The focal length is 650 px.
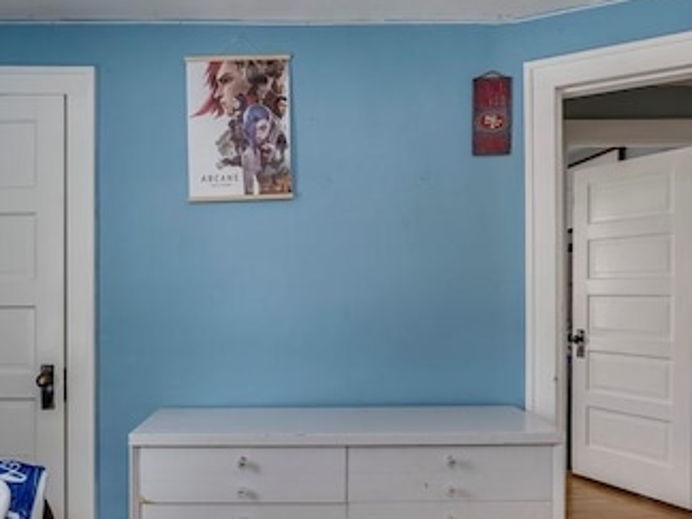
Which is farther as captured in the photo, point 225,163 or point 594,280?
point 594,280

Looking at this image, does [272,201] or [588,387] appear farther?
[588,387]

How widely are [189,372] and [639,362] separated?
2.70 m

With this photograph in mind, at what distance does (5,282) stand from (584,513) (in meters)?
3.16

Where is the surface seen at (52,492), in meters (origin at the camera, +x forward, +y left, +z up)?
(2.40, 1.15, -0.91)

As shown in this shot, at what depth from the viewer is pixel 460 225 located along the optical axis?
261 centimetres

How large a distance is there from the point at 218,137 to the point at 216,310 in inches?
26.6

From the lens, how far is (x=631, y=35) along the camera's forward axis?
247 centimetres

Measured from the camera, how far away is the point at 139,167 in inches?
99.5

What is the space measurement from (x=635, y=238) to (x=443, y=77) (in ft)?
6.57

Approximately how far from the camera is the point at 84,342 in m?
2.45

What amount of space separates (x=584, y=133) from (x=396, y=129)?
1.51 meters

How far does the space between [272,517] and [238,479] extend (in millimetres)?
166

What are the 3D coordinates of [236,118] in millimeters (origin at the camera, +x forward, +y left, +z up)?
(2551, 436, 545)

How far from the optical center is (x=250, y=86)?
101 inches

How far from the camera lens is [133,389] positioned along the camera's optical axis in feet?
8.10

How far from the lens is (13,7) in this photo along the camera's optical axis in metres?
2.40

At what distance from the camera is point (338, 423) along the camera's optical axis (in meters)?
2.21

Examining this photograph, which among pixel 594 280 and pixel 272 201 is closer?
pixel 272 201

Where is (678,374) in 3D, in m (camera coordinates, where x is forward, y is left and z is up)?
(3.66, -1.81, -0.64)

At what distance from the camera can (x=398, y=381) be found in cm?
255
